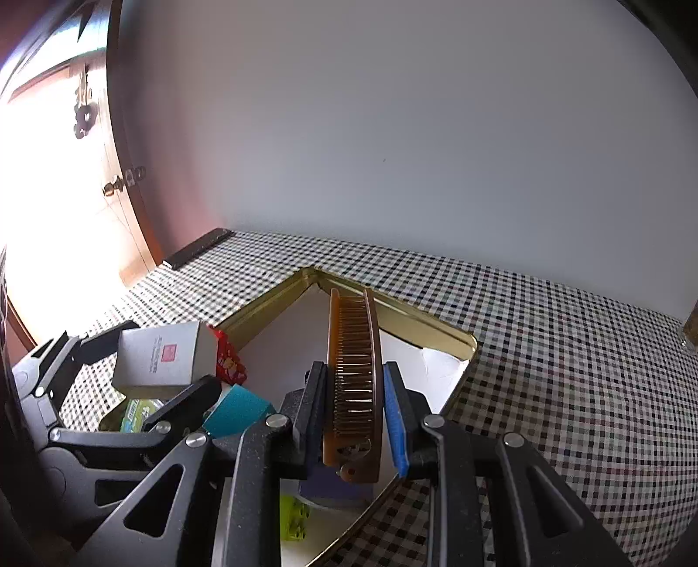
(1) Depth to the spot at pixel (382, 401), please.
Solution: 106 mm
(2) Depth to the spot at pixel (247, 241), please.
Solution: 457 mm
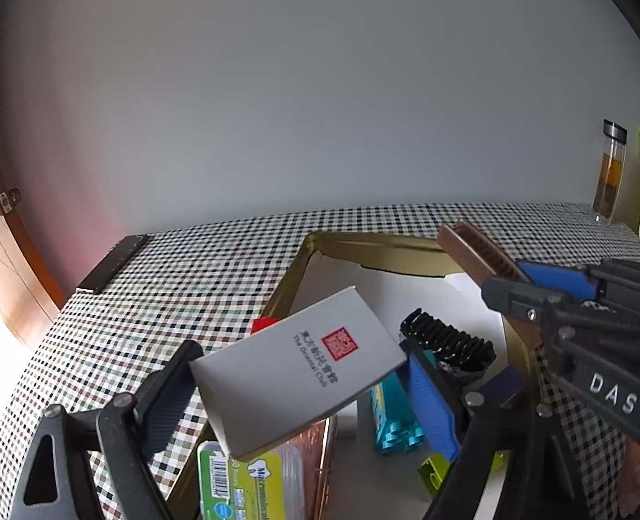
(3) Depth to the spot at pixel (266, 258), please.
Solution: 336 mm
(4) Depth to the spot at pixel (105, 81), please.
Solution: 290 mm
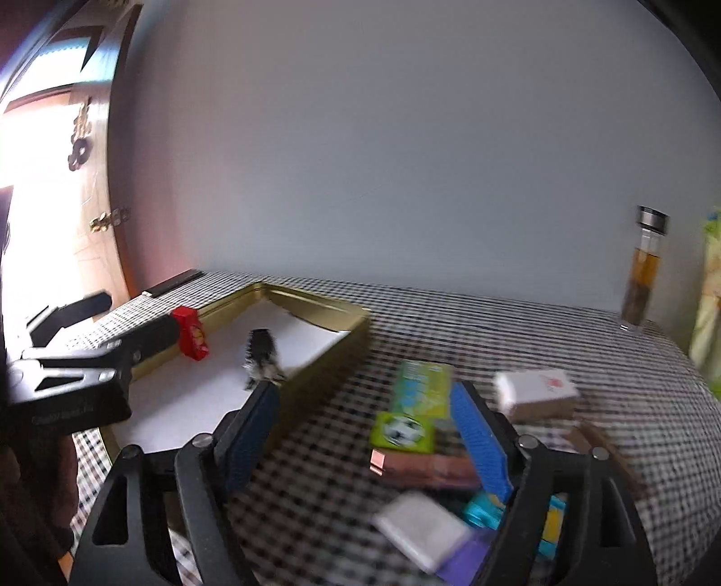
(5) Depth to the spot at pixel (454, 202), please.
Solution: 414 mm
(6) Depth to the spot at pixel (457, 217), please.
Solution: 422 mm
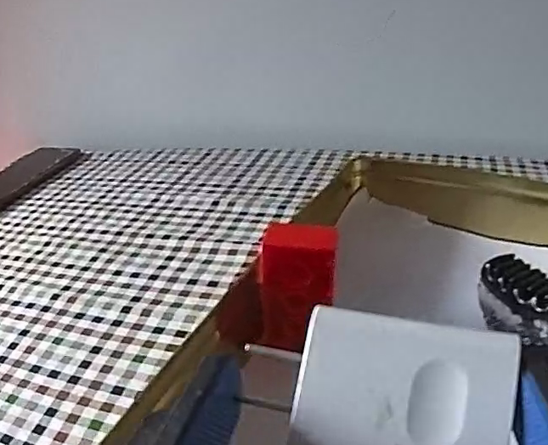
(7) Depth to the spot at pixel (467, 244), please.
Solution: 312 mm
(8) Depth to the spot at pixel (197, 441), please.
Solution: 91 mm
